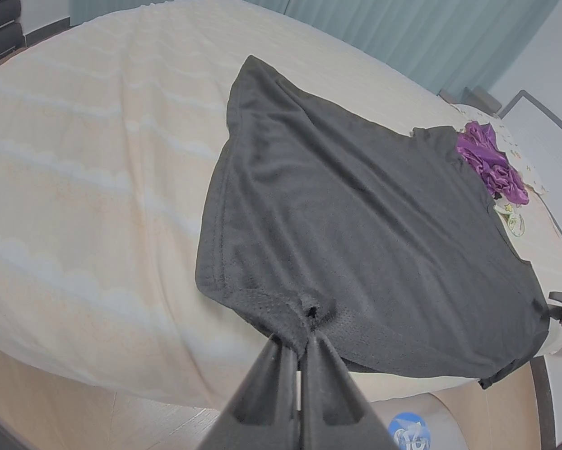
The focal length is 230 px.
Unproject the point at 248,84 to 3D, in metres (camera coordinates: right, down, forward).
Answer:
(-0.047, -0.192, 0.290)

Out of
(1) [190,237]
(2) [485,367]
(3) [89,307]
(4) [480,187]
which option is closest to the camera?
(3) [89,307]

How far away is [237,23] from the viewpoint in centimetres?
53.6

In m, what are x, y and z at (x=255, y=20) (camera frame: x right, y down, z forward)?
(-0.097, -0.692, 0.632)

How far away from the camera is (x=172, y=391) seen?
0.126 meters

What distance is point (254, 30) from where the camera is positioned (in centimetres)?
53.9

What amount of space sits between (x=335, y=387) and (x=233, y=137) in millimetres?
223

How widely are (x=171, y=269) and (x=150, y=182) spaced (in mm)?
73

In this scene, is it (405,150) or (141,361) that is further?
(405,150)

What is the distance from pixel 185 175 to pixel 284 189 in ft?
0.283

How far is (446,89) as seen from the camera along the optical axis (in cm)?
145.5

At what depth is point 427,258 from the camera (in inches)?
8.87

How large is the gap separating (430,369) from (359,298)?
0.096 metres

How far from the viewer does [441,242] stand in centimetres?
24.9

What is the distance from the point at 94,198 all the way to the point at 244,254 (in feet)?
0.384

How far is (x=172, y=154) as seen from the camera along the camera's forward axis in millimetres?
191

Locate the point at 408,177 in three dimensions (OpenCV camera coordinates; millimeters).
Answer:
(184, -67, 306)

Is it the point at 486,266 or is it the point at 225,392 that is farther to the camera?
the point at 486,266

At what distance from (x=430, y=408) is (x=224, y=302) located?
434 mm

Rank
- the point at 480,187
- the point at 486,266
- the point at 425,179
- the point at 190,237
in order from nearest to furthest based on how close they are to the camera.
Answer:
the point at 190,237 → the point at 486,266 → the point at 425,179 → the point at 480,187

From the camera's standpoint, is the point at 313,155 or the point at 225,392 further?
the point at 313,155

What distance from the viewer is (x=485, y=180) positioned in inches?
17.13

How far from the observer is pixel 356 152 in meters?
0.285
